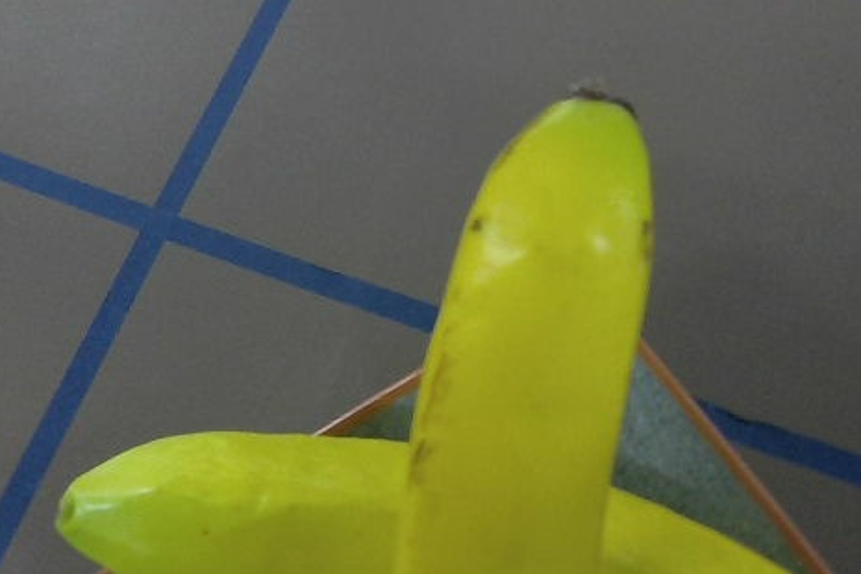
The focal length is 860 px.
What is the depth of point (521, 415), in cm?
12.3
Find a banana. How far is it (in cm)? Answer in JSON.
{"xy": [523, 395], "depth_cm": 12.4}
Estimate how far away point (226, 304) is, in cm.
30.6
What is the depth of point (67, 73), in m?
0.344
